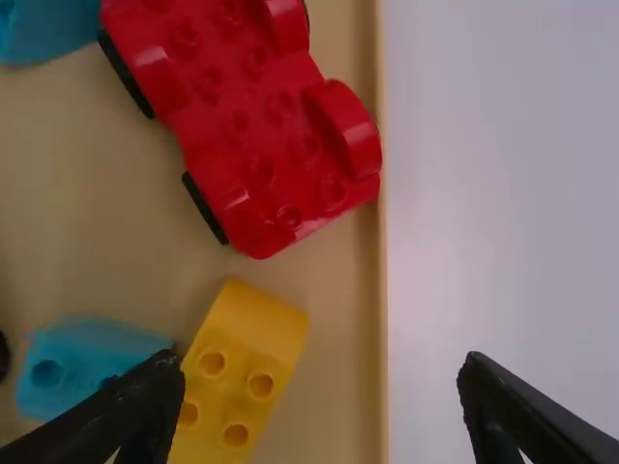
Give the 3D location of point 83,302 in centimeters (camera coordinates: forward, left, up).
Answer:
(12.8, 8.0, -2.3)

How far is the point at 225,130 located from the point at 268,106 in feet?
0.05

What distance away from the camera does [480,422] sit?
0.276 feet

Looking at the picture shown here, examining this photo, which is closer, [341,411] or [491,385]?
[491,385]

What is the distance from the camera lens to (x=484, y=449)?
82 mm

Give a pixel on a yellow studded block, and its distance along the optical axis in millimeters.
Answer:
[237,377], 115 millimeters

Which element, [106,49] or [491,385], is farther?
[106,49]

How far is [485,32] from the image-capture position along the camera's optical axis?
0.16m

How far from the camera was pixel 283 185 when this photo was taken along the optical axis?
11.9 centimetres

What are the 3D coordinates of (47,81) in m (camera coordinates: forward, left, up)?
(0.129, 0.093, 0.053)

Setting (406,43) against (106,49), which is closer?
(106,49)

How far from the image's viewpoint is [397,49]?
152mm

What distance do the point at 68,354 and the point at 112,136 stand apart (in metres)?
0.07

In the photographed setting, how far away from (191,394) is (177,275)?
4.1 cm

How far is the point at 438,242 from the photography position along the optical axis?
151 millimetres

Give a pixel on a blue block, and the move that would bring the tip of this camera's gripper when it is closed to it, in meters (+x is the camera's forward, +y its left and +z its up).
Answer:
(82, 365), offset (0.011, 0.067, -0.002)

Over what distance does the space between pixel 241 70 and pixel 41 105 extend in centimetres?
7.1

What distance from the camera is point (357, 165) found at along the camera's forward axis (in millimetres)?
120

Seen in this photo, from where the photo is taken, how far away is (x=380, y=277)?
0.14 m
